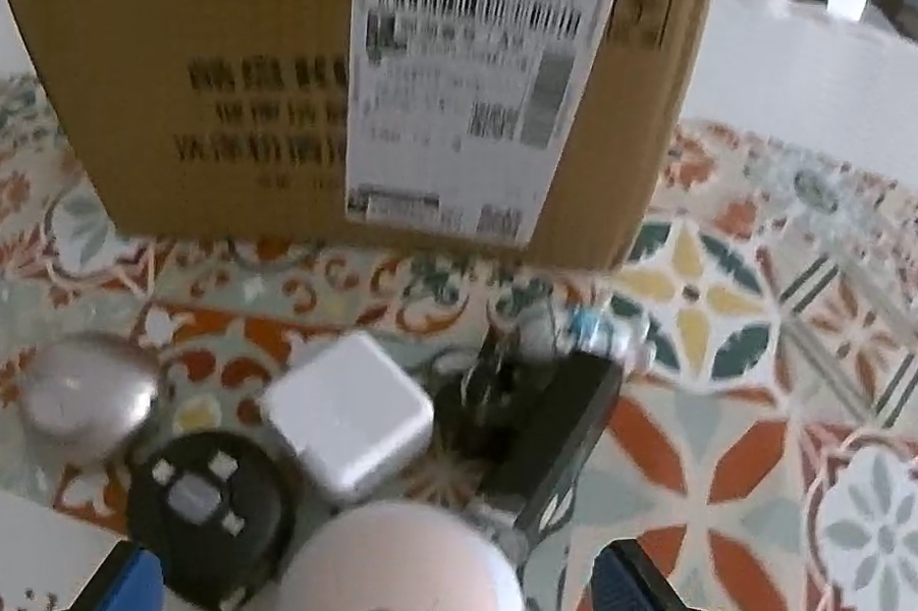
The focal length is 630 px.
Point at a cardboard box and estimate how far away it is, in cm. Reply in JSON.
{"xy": [182, 6], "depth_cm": 16.9}
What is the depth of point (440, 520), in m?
0.177
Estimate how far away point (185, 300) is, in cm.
26.2
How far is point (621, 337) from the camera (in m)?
0.220
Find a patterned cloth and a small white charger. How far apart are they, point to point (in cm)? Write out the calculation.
Patterned cloth: pixel (889, 434), depth: about 20.7 cm
Small white charger: pixel (346, 410), depth: about 19.8 cm
Gap in the image plane: about 23.5 cm
Depth gap = 20.7 - 19.8 = 0.9 cm
Distance = sqrt(gap in the image plane^2 + depth gap^2) = sqrt(23.5^2 + 0.9^2) = 23.5 cm
